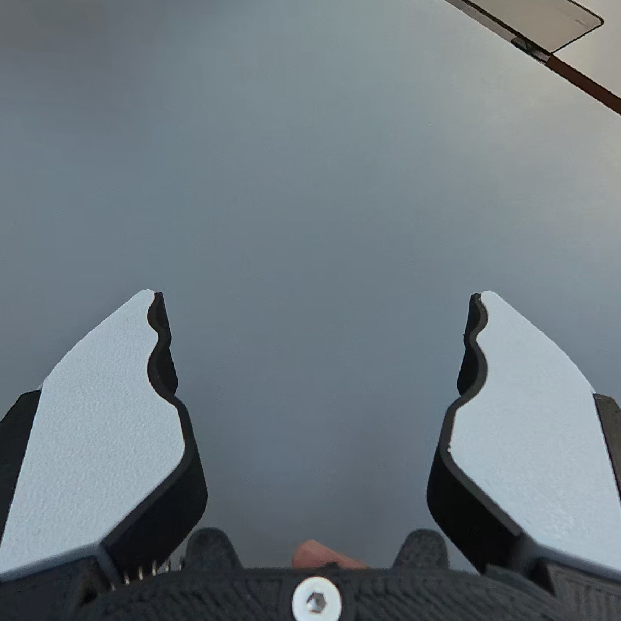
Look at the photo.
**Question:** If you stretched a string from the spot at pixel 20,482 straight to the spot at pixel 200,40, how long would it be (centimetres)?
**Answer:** Roughly 33.0 centimetres in a straight line.

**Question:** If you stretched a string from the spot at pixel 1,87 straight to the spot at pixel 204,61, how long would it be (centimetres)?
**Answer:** Roughly 12.7 centimetres in a straight line.

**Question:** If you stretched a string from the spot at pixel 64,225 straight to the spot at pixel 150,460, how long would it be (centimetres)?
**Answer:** Roughly 19.4 centimetres in a straight line.

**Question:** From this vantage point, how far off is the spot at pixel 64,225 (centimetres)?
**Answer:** The depth is 22.2 centimetres.

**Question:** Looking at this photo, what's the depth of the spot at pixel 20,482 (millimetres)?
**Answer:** 68 millimetres or so.

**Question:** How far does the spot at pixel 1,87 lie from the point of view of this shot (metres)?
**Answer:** Somewhere near 0.265 metres.

